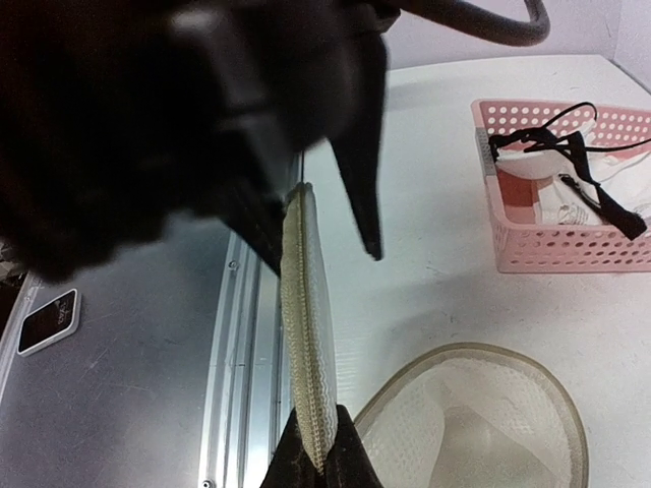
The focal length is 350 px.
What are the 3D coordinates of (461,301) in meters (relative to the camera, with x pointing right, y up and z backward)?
(0.137, -0.054, -0.315)

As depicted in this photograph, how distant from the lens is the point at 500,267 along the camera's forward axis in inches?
12.33

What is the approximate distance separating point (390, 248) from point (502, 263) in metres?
0.123

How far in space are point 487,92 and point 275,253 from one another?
575mm

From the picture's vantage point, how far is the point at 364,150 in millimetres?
101

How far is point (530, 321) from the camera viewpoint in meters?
0.281

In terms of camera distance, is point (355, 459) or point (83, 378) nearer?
point (355, 459)

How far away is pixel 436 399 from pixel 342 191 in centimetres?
28.3

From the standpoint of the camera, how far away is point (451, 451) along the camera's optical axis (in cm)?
23.2

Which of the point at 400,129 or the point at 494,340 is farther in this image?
the point at 400,129

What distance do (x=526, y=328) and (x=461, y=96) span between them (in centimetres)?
42.0

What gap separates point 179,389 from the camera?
0.319 m

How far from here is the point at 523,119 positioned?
1.215ft

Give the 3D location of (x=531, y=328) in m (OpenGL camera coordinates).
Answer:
(0.197, -0.078, -0.277)

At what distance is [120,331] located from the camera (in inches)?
15.16

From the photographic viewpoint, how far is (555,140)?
0.999ft

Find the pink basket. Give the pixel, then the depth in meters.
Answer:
(570, 249), 0.263 meters

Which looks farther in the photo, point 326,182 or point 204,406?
point 326,182
